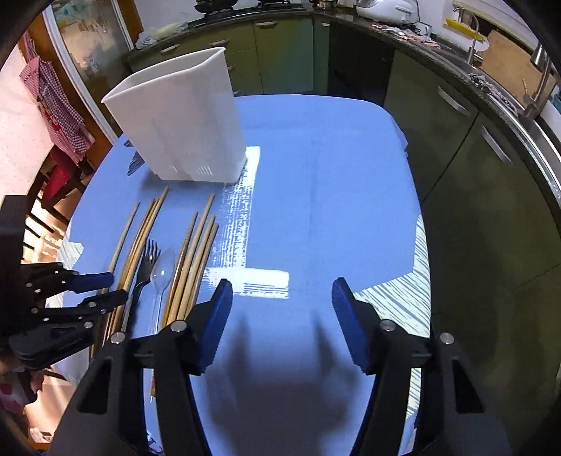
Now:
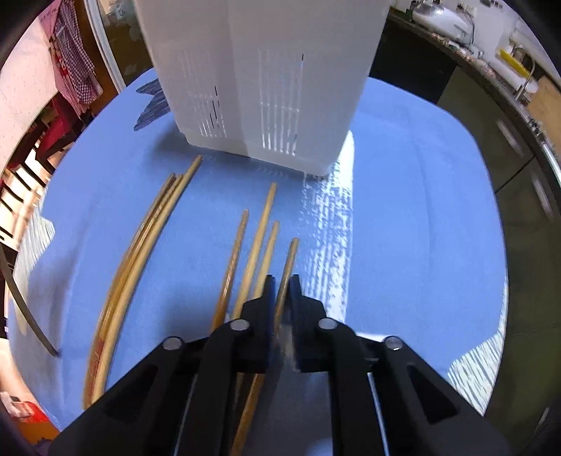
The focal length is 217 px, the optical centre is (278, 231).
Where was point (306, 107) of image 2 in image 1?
[203, 150]
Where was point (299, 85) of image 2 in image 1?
[195, 141]
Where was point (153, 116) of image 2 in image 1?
[139, 163]
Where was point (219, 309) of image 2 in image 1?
[180, 264]
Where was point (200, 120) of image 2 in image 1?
[162, 166]
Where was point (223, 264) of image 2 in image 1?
[181, 241]
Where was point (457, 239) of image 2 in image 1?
[344, 200]
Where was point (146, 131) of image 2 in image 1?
[136, 174]
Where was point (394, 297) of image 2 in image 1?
[280, 245]
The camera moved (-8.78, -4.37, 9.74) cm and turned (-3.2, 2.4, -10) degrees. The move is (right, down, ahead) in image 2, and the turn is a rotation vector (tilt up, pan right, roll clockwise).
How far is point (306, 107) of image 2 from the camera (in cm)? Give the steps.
In image 1: (203, 150)
Lens distortion: too large to triangulate
Estimated depth ≈ 10.5 cm
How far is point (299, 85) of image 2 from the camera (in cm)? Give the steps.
In image 1: (195, 141)
Lens distortion: too large to triangulate
Estimated depth ≈ 9.3 cm
